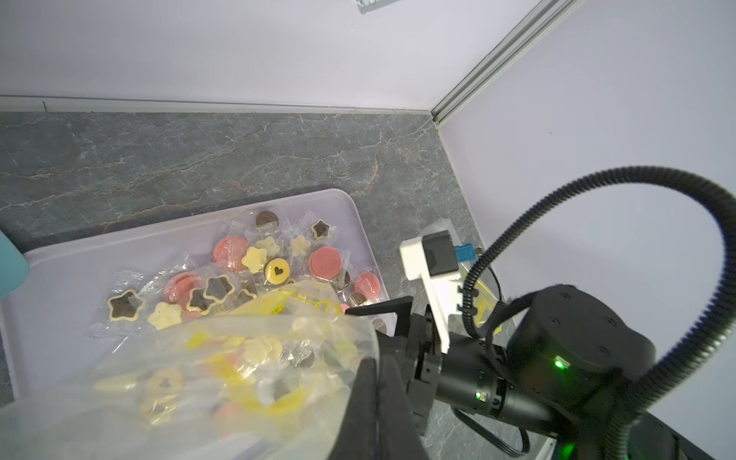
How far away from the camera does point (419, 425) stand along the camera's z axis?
18.9cm

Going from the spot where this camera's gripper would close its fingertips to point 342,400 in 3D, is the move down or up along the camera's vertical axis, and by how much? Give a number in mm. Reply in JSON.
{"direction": "down", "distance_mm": 72}

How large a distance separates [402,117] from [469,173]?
0.683ft

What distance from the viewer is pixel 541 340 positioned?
152mm

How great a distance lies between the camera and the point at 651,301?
44.1 cm

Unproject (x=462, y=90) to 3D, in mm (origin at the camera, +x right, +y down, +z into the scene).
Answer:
(211, -296, 601)

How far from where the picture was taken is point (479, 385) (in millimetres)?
191

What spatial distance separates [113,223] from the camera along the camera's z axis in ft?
0.94

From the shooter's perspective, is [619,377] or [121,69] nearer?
[619,377]

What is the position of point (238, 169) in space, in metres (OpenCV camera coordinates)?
(-0.191, -0.077, 0.372)

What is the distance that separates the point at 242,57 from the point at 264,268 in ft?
0.87

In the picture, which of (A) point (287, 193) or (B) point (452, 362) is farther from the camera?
(A) point (287, 193)

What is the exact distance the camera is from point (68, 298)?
9.89 inches

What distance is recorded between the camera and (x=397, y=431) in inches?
2.49

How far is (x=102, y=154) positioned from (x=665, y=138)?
2.525 ft

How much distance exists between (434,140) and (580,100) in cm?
27.4

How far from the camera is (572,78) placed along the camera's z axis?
0.46 meters

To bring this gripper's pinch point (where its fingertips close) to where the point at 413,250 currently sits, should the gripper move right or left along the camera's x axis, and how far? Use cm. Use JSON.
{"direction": "right", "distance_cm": 3.4}

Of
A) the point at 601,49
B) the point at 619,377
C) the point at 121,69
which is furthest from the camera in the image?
the point at 601,49

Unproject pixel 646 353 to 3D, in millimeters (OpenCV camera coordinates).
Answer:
(150, 65, 141)

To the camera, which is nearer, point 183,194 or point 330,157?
point 183,194

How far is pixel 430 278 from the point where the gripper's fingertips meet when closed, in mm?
121

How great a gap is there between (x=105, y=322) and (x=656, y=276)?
29.97 inches

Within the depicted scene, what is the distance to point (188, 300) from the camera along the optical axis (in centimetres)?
29.1

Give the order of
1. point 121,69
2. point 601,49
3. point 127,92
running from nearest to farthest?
1. point 121,69
2. point 127,92
3. point 601,49

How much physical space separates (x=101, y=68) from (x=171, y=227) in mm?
183

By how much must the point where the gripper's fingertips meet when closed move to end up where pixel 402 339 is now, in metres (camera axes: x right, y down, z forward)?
(0.025, 0.033, 0.110)
